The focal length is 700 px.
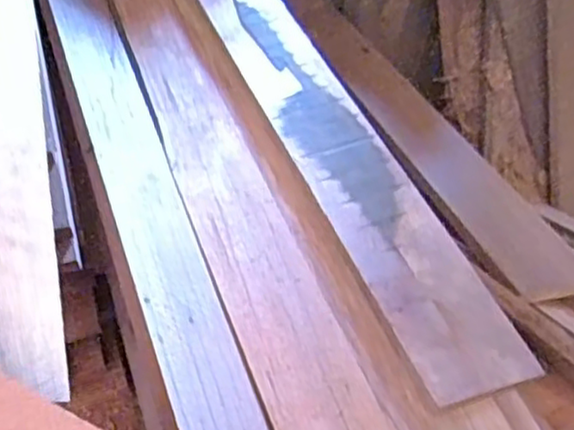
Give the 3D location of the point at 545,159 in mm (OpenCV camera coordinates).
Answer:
(502, -107, 1408)

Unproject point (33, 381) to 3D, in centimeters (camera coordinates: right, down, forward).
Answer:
(-16.6, 10.9, 44.2)

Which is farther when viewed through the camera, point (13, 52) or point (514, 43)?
point (514, 43)

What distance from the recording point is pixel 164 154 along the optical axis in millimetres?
883

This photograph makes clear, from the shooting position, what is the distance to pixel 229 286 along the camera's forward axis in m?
0.757

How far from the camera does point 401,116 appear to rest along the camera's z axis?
1245 millimetres

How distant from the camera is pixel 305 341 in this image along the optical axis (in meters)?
0.717

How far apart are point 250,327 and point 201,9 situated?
580 millimetres

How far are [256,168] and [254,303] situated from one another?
20.7 cm

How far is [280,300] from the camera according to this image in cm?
74.9

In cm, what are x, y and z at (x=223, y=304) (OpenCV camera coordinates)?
(-6.9, 9.6, 74.4)

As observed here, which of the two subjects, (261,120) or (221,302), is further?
(261,120)

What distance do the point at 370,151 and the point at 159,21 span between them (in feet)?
1.442

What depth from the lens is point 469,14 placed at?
1.434 m

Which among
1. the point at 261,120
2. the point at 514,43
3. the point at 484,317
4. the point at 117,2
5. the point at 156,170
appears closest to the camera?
the point at 484,317

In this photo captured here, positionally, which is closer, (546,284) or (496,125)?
(546,284)

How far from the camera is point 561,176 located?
4.587 ft

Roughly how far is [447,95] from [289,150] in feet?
2.529

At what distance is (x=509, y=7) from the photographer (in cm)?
134.2

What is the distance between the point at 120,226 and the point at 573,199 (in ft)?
3.334

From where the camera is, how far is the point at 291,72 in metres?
0.976

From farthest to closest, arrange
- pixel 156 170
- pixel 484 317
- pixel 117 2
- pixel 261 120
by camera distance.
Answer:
pixel 117 2
pixel 261 120
pixel 156 170
pixel 484 317

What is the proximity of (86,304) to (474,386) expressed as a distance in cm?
43.8
